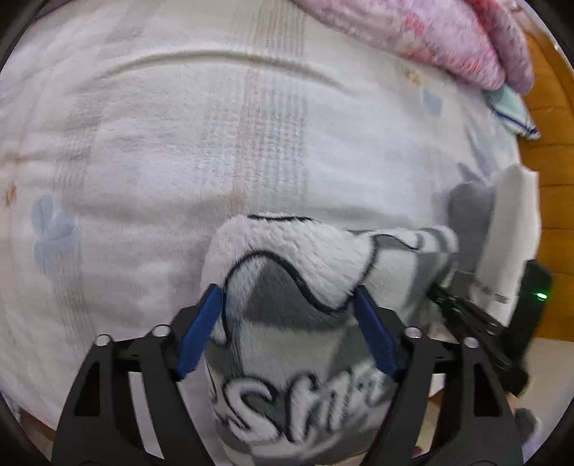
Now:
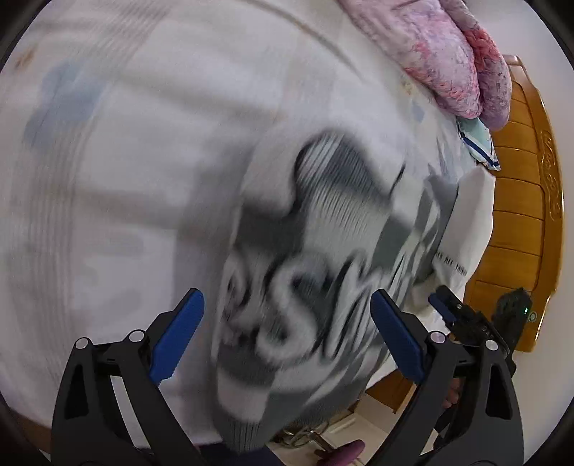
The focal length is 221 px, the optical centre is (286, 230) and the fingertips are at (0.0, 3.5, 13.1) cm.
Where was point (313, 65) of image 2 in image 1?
[272, 104]
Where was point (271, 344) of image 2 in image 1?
[240, 430]
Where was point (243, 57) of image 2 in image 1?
[184, 136]
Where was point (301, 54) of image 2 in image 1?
[255, 97]
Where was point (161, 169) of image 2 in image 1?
[141, 281]
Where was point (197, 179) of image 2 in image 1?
[172, 286]
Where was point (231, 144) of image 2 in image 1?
[193, 247]
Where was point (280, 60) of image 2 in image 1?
[227, 119]
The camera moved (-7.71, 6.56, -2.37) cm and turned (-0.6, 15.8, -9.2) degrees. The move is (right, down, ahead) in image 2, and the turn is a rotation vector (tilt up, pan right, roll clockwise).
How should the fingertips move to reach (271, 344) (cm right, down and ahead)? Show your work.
Match in image 1: (240, 430)
Lens distortion: too large to triangulate
Depth by eye ≈ 12.7 cm
Right of the camera ≈ -1.0 cm
Down from the camera ≈ 7.3 cm
From the fingertips = (right, down, depth) - fingertips = (-1.0, 7.3, 12.7) - (0.0, 3.5, 13.1) = (-1.0, 3.8, -0.4) cm
Is that point where the fingertips would close? no
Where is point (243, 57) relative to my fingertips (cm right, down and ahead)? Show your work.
Match in image 1: (184, 136)
Lens distortion: large, but it mostly cancels out here
With the camera's turn undone = (184, 136) rotated by (0.6, -15.8, 9.2) degrees = (118, 92)
Disparity in x = 118 - 243 = -125 px
Pixels from centre = 118 - 286 = -168 px
Depth = (focal length · move right - pixels from centre · move ahead) / disparity = (221 · (-7.71) - (-168) · (-2.37)) / (-125) = (-1703.91 - 398.16) / (-125) = -2102.07 / (-125) = 16.8 cm
Right of the camera ≈ -4.3 cm
Down from the camera ≈ -17.5 cm
From the fingertips = (right, down, depth) - fingertips = (-4.3, -17.5, 16.8) - (0.0, 3.5, 13.1) = (-4.3, -21.0, 3.7) cm
Is that point where the fingertips would close? no
